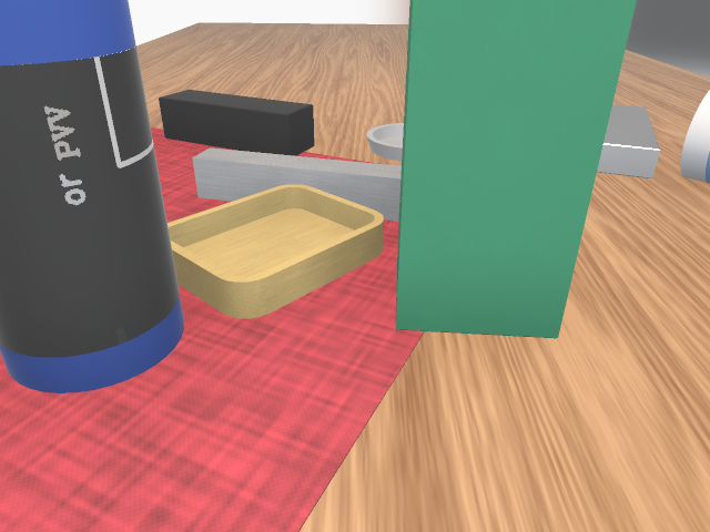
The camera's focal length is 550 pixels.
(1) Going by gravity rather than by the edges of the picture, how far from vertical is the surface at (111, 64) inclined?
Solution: 0 deg
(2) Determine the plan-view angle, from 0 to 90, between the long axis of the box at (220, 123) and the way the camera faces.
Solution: 65 deg
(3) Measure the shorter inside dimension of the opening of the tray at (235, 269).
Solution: 65 mm
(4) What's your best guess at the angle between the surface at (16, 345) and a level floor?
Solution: 89 deg
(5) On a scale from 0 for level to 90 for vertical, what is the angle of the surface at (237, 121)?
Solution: 90 deg
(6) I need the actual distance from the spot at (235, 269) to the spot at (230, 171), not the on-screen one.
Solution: 93 mm
